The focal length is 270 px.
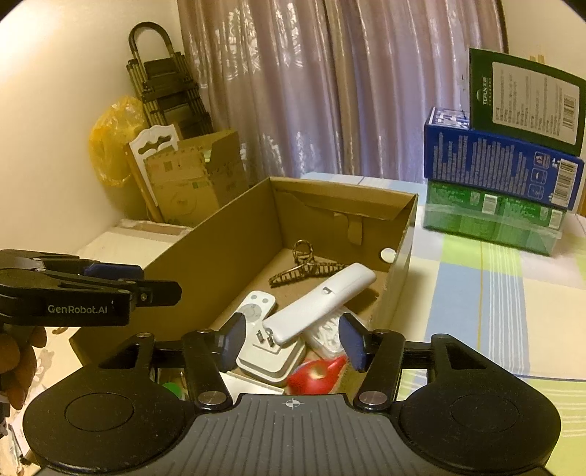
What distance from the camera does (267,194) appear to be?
15.56 inches

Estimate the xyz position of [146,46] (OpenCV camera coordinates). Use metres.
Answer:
(-0.952, -1.350, 1.213)

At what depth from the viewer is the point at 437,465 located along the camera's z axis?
3.4cm

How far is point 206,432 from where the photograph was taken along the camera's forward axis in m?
0.04

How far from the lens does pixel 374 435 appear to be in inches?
1.78

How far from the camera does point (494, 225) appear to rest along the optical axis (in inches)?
14.35

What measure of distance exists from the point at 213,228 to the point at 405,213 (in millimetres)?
231

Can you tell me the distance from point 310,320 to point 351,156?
1.30 metres

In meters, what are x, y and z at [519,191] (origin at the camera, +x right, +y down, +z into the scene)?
(0.353, -0.097, 0.310)

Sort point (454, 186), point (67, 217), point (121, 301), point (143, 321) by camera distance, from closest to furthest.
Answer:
1. point (121, 301)
2. point (143, 321)
3. point (454, 186)
4. point (67, 217)

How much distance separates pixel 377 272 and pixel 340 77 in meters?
1.19

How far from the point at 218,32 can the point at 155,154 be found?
0.91 meters

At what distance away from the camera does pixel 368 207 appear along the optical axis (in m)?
0.33

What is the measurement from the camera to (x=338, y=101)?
127.2 centimetres

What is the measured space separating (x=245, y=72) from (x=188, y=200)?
90.5 centimetres

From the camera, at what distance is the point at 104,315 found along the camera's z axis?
11.6cm

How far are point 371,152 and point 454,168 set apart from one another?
44.09 inches

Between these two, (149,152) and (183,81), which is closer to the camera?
(149,152)

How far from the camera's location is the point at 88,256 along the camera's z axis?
115.1 centimetres

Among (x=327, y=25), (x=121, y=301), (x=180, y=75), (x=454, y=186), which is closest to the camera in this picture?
(x=121, y=301)

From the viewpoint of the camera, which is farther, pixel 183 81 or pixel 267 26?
pixel 183 81

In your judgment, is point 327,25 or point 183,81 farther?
point 183,81

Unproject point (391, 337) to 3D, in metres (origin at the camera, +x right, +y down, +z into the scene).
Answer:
(0.035, 0.030, 0.091)
